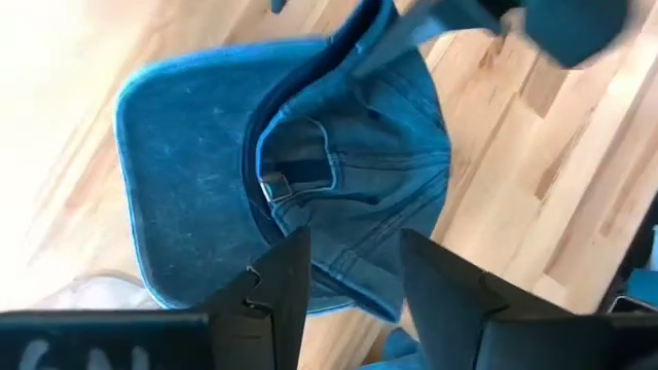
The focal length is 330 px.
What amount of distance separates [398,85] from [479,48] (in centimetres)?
10.7

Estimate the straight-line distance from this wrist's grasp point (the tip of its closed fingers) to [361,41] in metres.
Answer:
0.124

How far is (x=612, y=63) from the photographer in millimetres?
338

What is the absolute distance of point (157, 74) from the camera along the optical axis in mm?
181

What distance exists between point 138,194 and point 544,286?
0.374 m

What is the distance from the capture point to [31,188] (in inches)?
7.95

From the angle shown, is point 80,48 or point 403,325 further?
point 403,325

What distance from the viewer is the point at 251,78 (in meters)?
0.195

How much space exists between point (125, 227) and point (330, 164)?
145 millimetres

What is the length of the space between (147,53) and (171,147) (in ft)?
0.211

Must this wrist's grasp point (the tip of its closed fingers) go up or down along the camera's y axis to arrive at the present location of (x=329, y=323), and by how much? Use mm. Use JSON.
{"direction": "down", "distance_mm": 90}

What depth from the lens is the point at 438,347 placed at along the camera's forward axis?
7.8cm

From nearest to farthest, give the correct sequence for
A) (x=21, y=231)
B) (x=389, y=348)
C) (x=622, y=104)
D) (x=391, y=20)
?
(x=391, y=20)
(x=21, y=231)
(x=389, y=348)
(x=622, y=104)

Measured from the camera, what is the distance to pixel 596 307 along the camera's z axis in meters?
0.361

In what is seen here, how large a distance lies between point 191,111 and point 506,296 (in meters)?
0.194

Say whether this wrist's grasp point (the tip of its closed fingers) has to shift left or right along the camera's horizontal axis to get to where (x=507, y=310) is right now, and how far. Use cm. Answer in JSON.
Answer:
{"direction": "right", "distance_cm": 2.1}

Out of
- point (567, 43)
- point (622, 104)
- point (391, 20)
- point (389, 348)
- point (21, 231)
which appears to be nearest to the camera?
point (567, 43)

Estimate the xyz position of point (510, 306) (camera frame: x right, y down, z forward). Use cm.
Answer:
(3.3, 2.2, 6.1)

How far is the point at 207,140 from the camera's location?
8.44 inches

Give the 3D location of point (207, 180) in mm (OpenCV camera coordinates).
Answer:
(-83, -5, 222)

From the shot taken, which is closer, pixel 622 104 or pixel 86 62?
pixel 86 62

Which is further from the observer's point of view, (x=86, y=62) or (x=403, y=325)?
(x=403, y=325)

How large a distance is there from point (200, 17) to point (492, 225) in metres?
0.294

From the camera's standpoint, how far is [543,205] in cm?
32.5

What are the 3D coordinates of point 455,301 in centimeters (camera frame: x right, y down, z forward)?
(2.6, 2.4, 6.9)

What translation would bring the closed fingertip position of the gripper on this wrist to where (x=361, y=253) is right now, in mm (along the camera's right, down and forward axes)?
(12, 29, 139)

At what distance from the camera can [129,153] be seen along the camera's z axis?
202 mm
